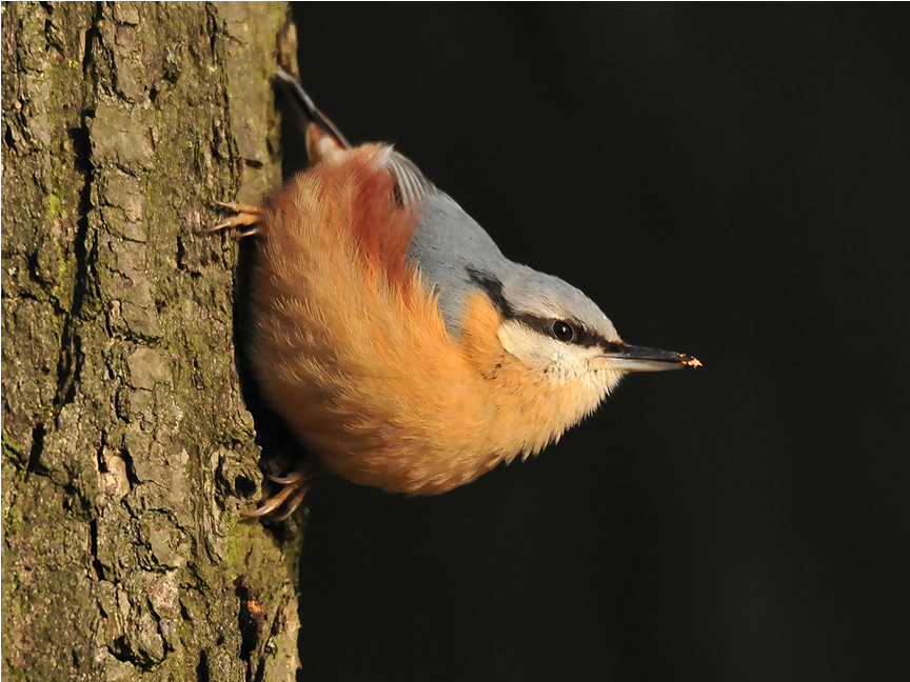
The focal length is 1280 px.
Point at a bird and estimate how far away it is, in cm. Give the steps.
Pixel: (409, 326)
Edges: (219, 204), (556, 436)
Size in pixels = √((556 − 219)² + (436 − 204)²) = 409 px
True size ≈ 8.0 cm
Distance = focal length × true size / size in pixels = 1280 × 8.0 / 409 = 25.0 cm
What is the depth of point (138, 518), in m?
0.208
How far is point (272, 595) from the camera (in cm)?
24.3
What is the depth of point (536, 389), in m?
0.263
